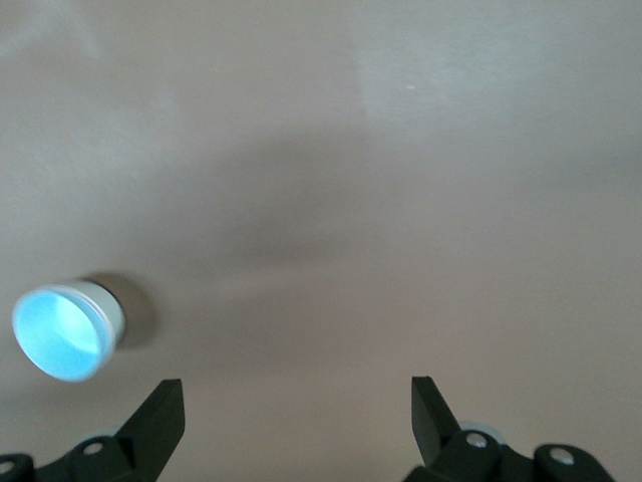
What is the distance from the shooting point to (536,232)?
0.442m

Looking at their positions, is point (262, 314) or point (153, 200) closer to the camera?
point (153, 200)

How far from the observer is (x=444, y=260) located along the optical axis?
0.467m

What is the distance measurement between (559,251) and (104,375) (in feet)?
2.138

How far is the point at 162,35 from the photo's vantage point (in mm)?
420

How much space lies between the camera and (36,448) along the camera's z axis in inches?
25.63

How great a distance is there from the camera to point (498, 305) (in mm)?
478

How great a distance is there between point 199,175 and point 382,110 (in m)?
0.228

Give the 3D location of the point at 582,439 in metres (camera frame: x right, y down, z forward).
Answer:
(0.355, 0.270, 0.527)

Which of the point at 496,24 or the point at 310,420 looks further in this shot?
the point at 310,420

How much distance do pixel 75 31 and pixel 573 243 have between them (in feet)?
2.007

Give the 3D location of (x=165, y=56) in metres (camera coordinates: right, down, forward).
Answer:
(-0.176, -0.206, 0.427)

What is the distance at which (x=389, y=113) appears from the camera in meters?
0.422

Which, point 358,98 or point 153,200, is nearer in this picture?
point 358,98

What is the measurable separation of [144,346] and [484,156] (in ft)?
1.704

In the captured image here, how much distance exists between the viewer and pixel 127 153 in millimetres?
468

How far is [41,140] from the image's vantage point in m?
0.475

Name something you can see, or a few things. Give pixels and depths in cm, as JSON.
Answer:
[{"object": "blue bowl", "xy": [61, 331], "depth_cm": 51.4}]
